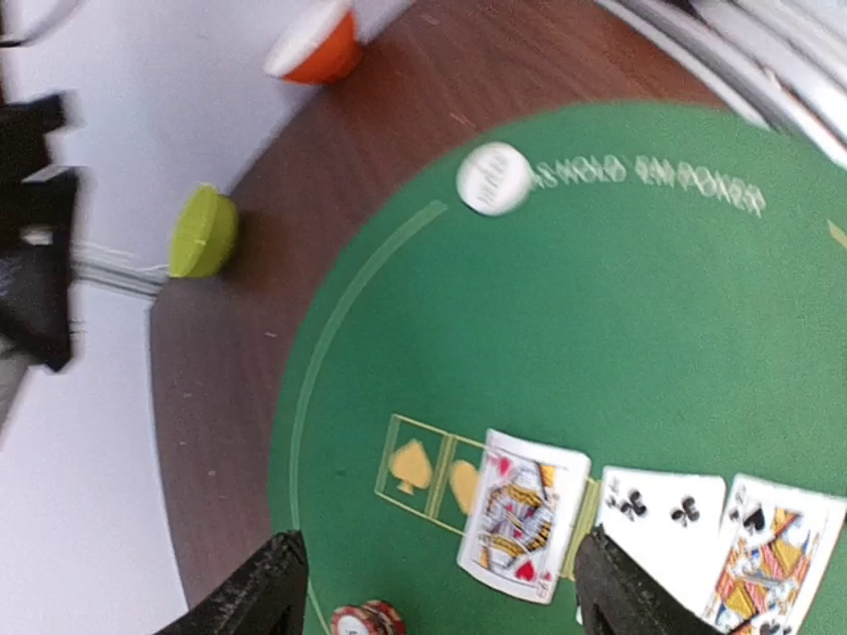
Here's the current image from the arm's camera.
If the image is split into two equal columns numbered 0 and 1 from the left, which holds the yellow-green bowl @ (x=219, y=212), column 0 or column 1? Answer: column 0
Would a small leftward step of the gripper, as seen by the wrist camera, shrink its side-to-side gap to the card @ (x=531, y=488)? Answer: no
